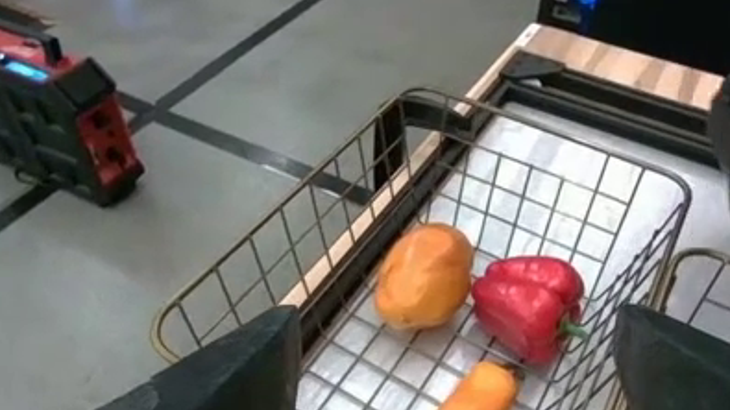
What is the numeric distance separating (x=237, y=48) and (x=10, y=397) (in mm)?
1486

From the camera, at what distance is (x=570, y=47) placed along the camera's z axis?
0.740m

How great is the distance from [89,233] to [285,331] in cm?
174.6

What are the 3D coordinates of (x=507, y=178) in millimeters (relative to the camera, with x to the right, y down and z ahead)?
(137, -26, 569)

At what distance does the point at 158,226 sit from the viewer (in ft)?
5.551

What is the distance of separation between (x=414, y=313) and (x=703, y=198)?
32.7 cm

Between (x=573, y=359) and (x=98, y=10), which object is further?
(x=98, y=10)

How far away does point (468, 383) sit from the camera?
37.5 cm

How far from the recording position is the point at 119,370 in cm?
137.6

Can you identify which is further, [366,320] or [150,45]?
[150,45]

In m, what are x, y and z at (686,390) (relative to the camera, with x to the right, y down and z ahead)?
(0.045, 0.026, 0.079)

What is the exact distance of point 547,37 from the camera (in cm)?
75.5

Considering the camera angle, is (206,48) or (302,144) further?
(206,48)

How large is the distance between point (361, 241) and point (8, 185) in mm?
1688

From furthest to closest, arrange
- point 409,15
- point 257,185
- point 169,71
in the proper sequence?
1. point 409,15
2. point 169,71
3. point 257,185

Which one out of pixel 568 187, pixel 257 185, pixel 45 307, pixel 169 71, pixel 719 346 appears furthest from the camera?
pixel 169 71

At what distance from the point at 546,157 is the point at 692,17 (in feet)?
4.170

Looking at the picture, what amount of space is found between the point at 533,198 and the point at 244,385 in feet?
1.645

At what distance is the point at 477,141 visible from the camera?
2.002 feet

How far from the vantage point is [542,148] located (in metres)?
0.601

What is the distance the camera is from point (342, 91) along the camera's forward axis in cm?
215.5

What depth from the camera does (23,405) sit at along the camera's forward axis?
1.319m

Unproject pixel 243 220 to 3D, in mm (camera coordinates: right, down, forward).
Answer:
(-339, 45, 1705)
